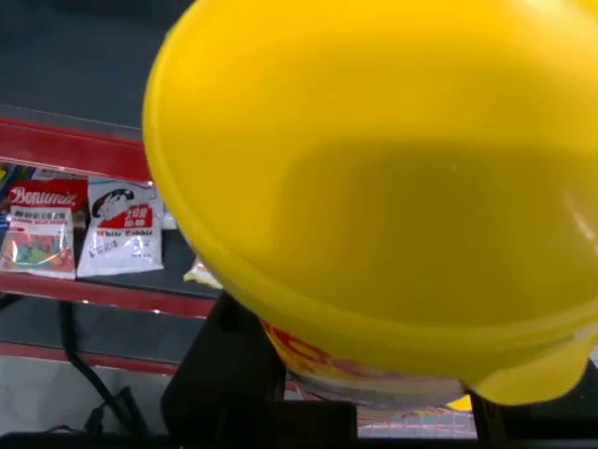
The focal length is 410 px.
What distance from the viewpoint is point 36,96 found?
361 millimetres

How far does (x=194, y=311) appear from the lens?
2.394 ft

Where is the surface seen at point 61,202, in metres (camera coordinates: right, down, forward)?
(-0.400, -0.037, 0.731)

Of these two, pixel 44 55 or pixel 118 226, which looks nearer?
pixel 44 55

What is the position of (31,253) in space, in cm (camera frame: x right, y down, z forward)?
(-44.2, 4.9, 72.1)

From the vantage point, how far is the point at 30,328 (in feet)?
3.508

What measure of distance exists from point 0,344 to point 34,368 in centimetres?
10.1

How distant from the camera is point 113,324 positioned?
1.076 meters

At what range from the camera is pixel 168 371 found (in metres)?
1.042

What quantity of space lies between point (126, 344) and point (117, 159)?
832 mm

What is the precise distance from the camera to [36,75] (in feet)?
1.224

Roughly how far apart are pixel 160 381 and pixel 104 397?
0.132 metres

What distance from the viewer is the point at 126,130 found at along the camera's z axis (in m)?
0.349

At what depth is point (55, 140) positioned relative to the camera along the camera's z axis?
353 mm

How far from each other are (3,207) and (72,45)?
0.487m

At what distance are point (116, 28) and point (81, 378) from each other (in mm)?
970

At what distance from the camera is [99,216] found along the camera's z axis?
73.0cm

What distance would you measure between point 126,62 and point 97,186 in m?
0.410

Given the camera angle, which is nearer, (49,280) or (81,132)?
(81,132)

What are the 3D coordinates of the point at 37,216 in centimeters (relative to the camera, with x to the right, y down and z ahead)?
(-43.7, -1.4, 72.9)
